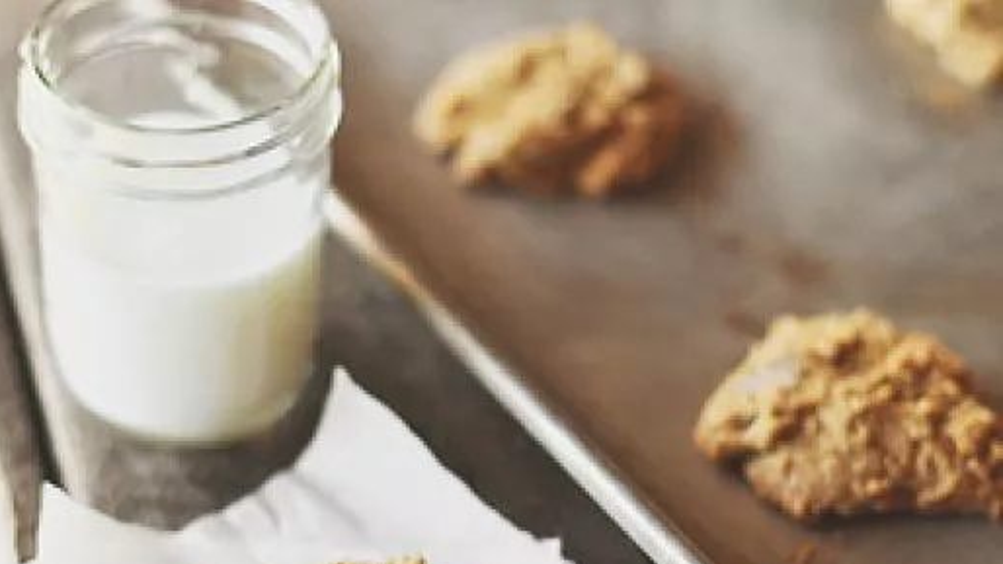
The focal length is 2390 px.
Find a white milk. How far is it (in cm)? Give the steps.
Location: (184, 305)
Endpoints: (45, 293), (317, 315)
Size in the image = sqrt((317 - 45)^2 + (315 - 293)^2) = 273 px
True size ≈ 5.9 cm
Distance = focal length * true size / size in the image = 2390 * 5.9 / 273 = 51.7 cm
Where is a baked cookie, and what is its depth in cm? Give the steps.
Location: (553, 114)
Endpoints: (416, 114), (683, 116)
Size in the image = sqrt((683 - 416)^2 + (116 - 114)^2) = 267 px
True size ≈ 6.9 cm
Distance = focal length * true size / size in the image = 2390 * 6.9 / 267 = 61.8 cm
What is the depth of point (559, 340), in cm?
57.1
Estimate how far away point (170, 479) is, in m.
0.534
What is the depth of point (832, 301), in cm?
58.2
